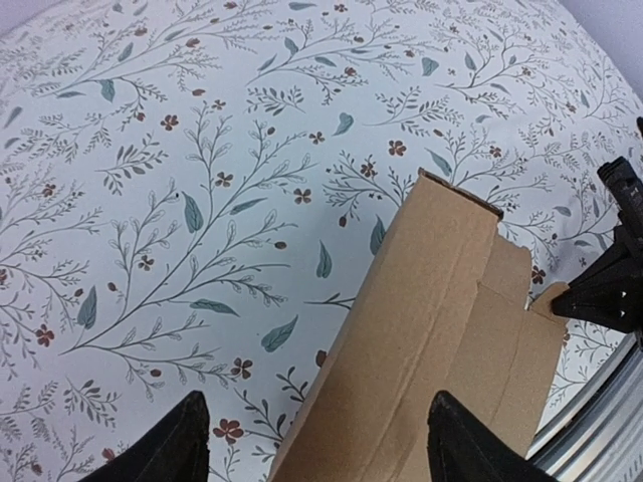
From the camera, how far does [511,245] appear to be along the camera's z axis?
0.263 metres

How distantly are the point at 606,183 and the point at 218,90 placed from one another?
0.321 metres

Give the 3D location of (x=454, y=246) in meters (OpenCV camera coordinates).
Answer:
(0.064, 0.005, 0.153)

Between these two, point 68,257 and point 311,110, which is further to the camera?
point 311,110

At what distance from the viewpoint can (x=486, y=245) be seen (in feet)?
0.510

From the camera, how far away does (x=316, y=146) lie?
0.274 metres

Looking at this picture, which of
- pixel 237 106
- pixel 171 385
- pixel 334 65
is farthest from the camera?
pixel 334 65

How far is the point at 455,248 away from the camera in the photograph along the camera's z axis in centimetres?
15.3

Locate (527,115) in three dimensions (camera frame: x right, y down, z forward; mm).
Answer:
(234, -134, 317)

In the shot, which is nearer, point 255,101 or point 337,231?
point 337,231

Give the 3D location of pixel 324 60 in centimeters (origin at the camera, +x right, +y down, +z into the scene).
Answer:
(0.5, -17.1, 30.5)

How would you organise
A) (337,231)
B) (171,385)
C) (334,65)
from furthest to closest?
(334,65) > (337,231) > (171,385)

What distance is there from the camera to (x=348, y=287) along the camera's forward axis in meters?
0.241

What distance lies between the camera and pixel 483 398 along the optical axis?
218 mm

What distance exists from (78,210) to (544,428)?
43.8cm

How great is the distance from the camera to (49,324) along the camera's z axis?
0.676 ft

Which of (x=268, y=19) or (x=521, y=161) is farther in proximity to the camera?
(x=268, y=19)

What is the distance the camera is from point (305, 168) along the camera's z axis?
26.6cm

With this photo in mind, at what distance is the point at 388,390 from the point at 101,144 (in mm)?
294

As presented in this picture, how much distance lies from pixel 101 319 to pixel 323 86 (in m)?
0.270

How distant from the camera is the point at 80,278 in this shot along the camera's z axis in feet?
0.723

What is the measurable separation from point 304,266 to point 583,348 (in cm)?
27.1

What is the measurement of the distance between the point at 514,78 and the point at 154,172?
401 millimetres
